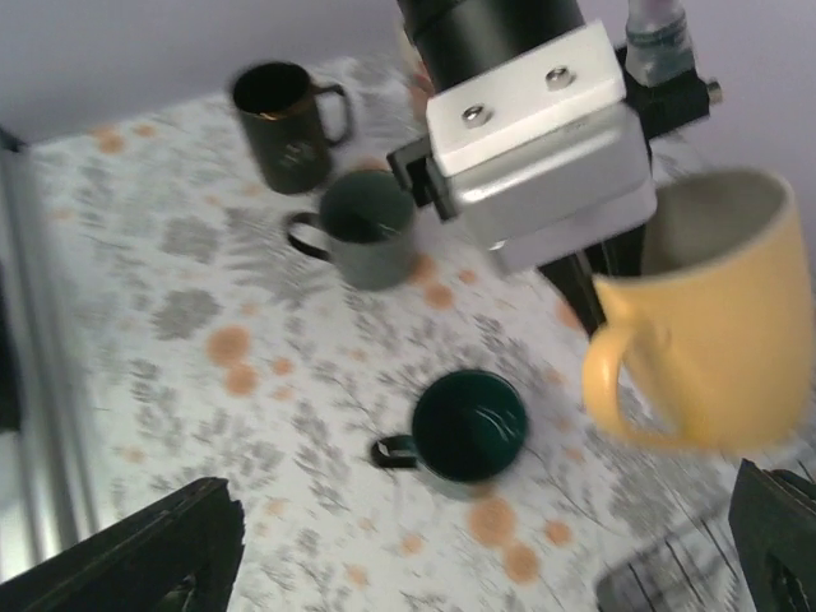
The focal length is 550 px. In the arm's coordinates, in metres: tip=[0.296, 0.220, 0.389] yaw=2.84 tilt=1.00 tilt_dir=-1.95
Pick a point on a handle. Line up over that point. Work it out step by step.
Handle: at (392, 451)
Spot straight below the gripper: below the picture
Gap right in the picture ≈ -0.049 m
Gap up in the picture ≈ 0.104 m
Picture right, in the arm's axes = (cos(yaw), sin(yaw)) = (cos(2.84), sin(2.84)) = (-0.955, 0.297)
Picture up, in the arm's axes = (-sin(yaw), cos(yaw)) = (-0.297, -0.955)
Move = gap right × picture right + gap up × picture up = -0.049 × (-0.955, 0.297) + 0.104 × (-0.297, -0.955) = (0.016, -0.114) m
Goal = tip + move = (0.296, 0.220) + (0.016, -0.114) = (0.312, 0.106) m
Distance to move = √(0.016² + (-0.114)²) = 0.115 m
Lined up already (within 0.02 m)? 0.115 ≥ 0.02, so no
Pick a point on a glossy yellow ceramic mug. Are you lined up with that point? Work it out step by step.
Glossy yellow ceramic mug: at (708, 332)
Spot straight below the gripper: below the picture
Gap right in the picture ≈ 0.077 m
Gap up in the picture ≈ 0.070 m
Picture right, in the arm's axes = (cos(yaw), sin(yaw)) = (cos(2.84), sin(2.84)) = (-0.955, 0.297)
Picture up, in the arm's axes = (-sin(yaw), cos(yaw)) = (-0.297, -0.955)
Move = gap right × picture right + gap up × picture up = 0.077 × (-0.955, 0.297) + 0.070 × (-0.297, -0.955) = (-0.094, -0.044) m
Goal = tip + move = (0.296, 0.220) + (-0.094, -0.044) = (0.202, 0.176) m
Distance to move = √((-0.094)² + (-0.044)²) = 0.104 m
Lined up (within 0.02 m)? 0.104 ≥ 0.02, so no
